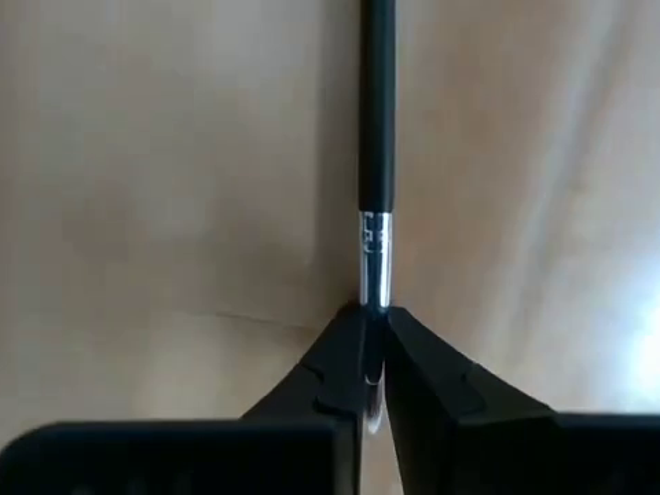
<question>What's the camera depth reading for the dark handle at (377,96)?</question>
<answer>Approx. 0.081 m.</answer>
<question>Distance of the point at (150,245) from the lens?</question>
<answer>Approx. 0.087 m.</answer>
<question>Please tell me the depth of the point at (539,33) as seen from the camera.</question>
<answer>Approx. 0.082 m.</answer>
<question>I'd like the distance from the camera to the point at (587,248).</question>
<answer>Approx. 0.093 m.</answer>
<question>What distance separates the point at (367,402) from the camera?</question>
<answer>Approx. 0.098 m.</answer>
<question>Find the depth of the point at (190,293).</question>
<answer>Approx. 0.090 m.</answer>
